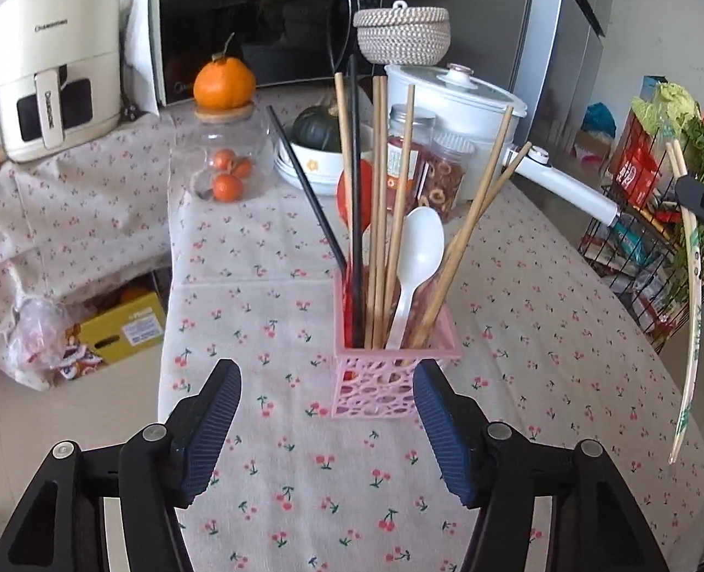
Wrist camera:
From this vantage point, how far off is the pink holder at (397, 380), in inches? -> Depth: 8.4 inches.
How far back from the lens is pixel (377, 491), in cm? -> I'd estimate 21.3 centimeters.
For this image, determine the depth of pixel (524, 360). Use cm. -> 31.4 centimeters, roughly.
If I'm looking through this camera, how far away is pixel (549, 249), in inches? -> Estimated at 18.3 inches.
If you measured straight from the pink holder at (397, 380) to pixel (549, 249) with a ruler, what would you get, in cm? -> It's about 39.5 centimeters.
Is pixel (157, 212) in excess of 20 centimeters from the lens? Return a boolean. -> true
